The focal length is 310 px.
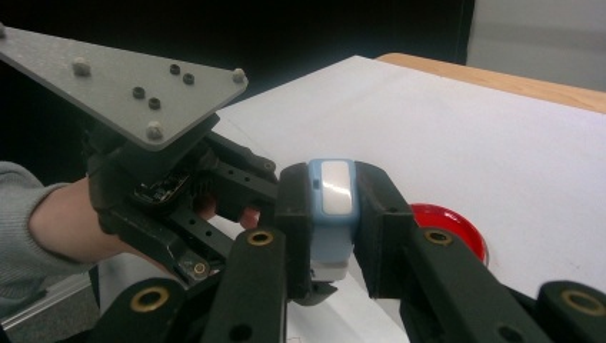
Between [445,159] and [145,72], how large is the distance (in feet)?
0.927

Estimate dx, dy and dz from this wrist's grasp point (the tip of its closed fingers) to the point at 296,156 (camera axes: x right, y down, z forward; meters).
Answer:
(-0.016, -0.024, 0.253)

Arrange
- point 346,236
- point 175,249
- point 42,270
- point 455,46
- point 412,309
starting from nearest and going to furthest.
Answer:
point 412,309
point 346,236
point 175,249
point 42,270
point 455,46

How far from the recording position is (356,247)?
9.3 centimetres

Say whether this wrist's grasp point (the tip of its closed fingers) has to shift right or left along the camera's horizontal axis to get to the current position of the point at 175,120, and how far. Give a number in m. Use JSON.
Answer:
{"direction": "left", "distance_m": 0.056}

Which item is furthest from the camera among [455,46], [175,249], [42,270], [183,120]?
[455,46]

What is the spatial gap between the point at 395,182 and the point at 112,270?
26.9cm

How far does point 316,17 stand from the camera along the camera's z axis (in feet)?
2.824

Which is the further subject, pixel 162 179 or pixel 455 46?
pixel 455 46

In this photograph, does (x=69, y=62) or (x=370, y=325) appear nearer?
(x=69, y=62)

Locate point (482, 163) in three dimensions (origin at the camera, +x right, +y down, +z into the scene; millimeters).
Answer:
(173, -7, 297)

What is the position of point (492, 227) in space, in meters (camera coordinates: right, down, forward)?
(0.146, 0.044, 0.237)

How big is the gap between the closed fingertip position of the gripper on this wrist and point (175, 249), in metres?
0.078

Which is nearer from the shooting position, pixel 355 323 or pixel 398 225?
pixel 398 225

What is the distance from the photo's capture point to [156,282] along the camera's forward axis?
0.062 meters

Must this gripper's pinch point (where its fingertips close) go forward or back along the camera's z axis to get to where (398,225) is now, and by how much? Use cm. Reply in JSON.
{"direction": "back", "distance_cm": 3.8}

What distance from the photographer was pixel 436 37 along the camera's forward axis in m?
1.284

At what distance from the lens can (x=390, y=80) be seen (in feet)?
1.605

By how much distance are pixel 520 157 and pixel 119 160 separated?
1.083 ft

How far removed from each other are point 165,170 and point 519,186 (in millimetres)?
279

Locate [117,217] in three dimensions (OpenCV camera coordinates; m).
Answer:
(-0.083, 0.021, 0.139)

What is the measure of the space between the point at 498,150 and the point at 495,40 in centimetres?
150.5

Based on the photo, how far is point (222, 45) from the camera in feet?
2.378

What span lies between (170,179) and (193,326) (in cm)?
10.3

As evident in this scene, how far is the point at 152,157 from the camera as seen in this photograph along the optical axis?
130mm

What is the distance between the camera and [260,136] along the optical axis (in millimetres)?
419

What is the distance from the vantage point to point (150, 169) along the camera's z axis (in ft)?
0.438
